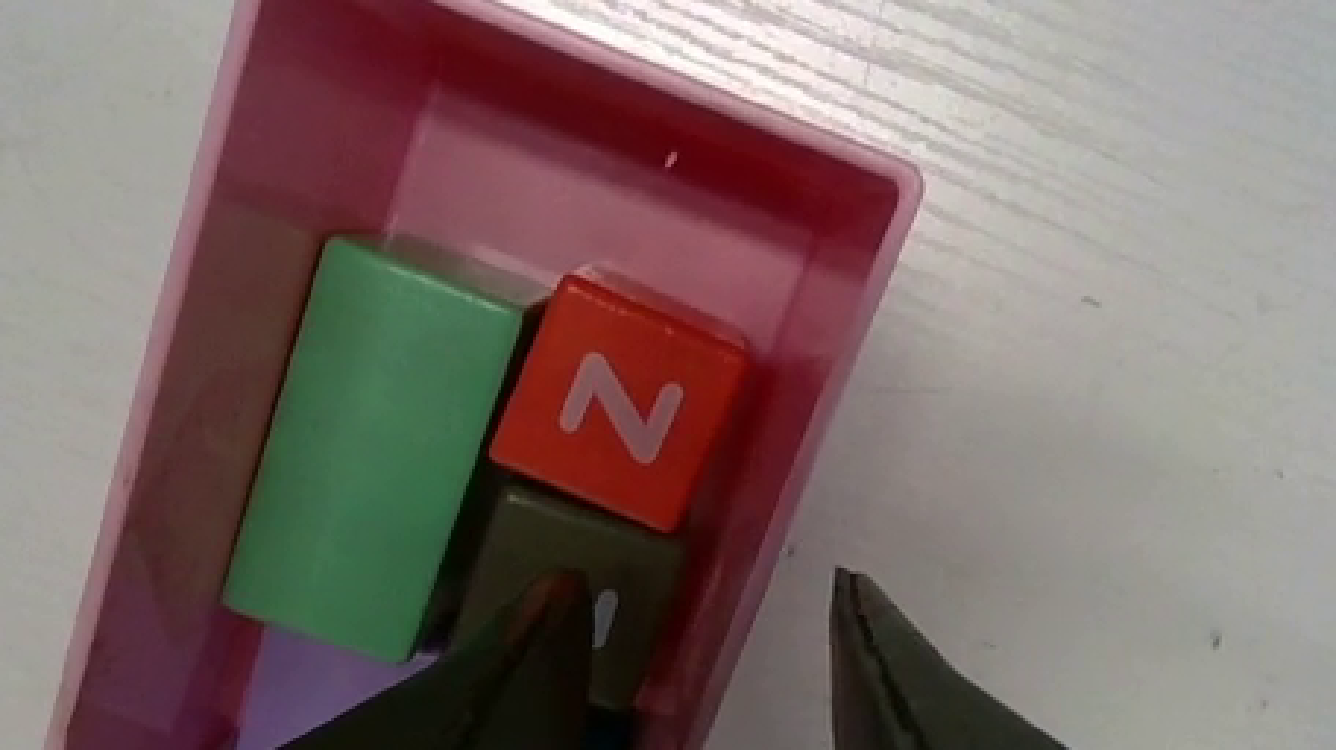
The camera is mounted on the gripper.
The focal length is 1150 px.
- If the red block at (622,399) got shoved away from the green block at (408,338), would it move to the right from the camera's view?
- yes
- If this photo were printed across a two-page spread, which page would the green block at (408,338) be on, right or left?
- left
